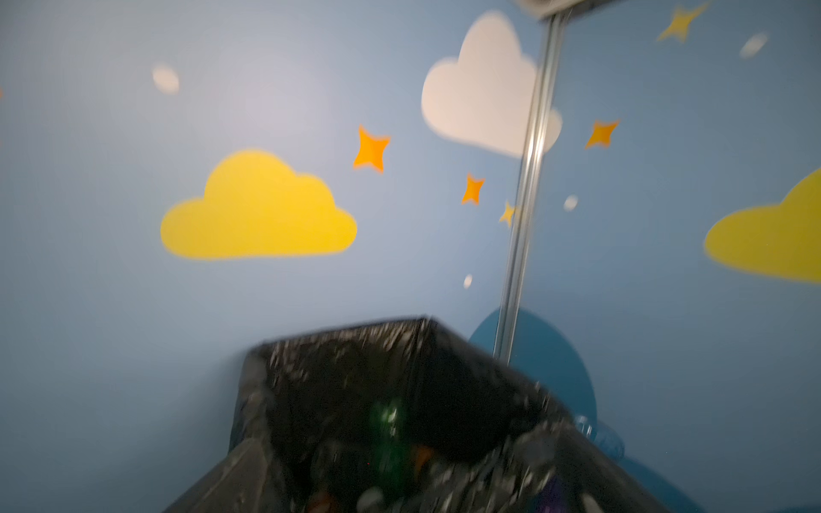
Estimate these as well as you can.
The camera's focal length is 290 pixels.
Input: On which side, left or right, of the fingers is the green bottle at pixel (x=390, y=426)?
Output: left
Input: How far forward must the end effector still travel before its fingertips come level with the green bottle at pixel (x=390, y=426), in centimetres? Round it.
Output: 26
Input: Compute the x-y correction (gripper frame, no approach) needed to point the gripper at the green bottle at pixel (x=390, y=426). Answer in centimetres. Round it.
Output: left 2, down 33
